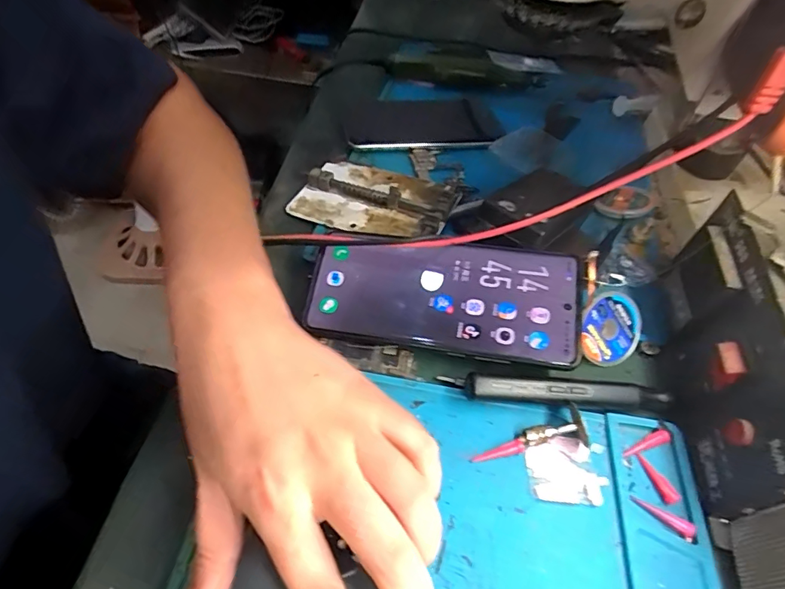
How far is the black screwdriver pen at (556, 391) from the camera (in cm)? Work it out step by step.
Opposite edges: (465, 387), (670, 399)
Physical size across the view ≈ 11.7 cm
Size in the image = √((670 - 465)² + (399 - 387)²) = 205 px
Focal length ≈ 470 px
Depth = focal length × physical size / size in the image = 470 × 11.7 / 205 = 26.8 cm
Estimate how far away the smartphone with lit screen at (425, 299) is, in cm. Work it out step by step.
Opposite edges: (311, 282), (579, 316)
Physical size across the view ≈ 16.8 cm
Size in the image = √((579 - 311)² + (316 - 282)²) = 270 px
Depth = focal length × physical size / size in the image = 470 × 16.8 / 270 = 29.2 cm
